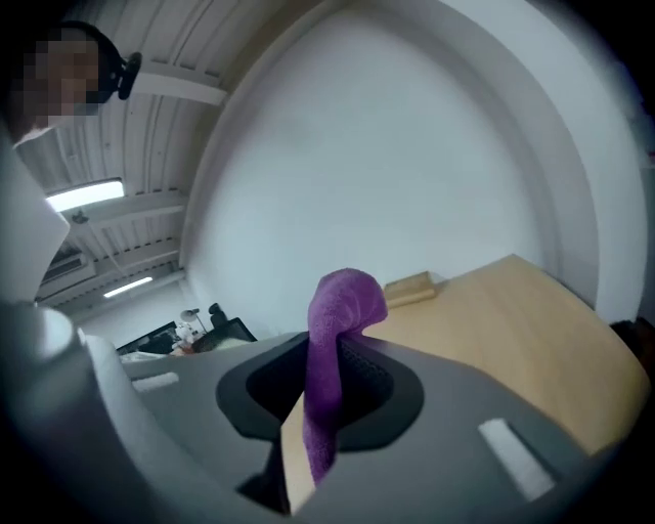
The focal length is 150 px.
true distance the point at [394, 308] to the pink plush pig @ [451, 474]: No pink plush pig in view
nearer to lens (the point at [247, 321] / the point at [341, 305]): The point at [341, 305]
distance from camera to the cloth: 3 inches
